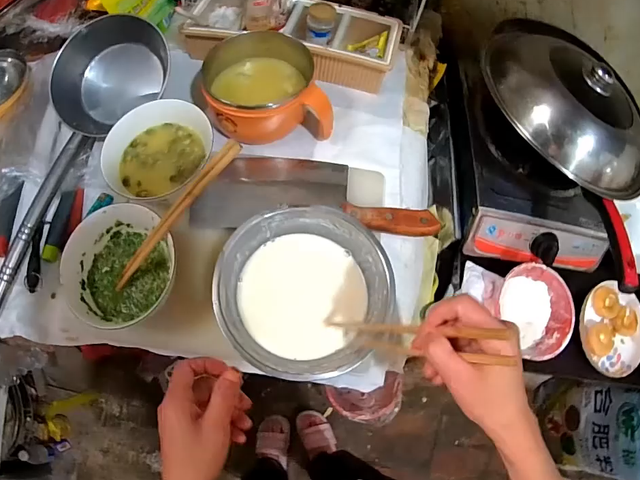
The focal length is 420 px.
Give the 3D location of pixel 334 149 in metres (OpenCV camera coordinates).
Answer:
(0.019, -0.122, 0.555)

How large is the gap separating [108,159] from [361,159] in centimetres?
32.3

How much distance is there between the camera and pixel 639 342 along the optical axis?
617 millimetres

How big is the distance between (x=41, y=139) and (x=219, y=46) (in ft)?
0.916

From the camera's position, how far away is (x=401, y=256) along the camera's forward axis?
1.702ft

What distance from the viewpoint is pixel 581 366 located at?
0.613 m

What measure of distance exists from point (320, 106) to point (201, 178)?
0.588 ft

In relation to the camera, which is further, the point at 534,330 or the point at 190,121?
the point at 534,330

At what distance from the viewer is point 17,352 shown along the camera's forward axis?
834 millimetres

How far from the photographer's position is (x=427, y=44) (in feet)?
2.210

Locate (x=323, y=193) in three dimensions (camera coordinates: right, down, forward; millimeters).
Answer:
(5, -59, 527)

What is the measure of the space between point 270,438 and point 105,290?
893 millimetres

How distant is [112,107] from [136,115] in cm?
11.6

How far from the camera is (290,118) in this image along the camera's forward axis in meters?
0.511

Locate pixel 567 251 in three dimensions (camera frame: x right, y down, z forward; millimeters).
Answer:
(415, 5, 617)

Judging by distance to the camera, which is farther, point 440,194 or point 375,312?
point 440,194

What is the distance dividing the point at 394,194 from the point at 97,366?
3.642 ft

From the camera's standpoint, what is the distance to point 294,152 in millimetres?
546

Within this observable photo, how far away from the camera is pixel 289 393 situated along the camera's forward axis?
1.207m

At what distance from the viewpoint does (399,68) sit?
1.988 ft
